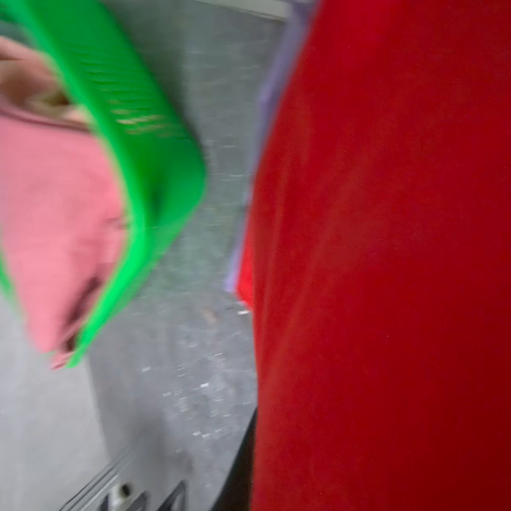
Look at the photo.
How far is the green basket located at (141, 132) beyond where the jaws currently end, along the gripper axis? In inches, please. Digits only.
5.5
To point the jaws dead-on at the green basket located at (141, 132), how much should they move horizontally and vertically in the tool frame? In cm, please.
left: 9.5, then up: 7.1
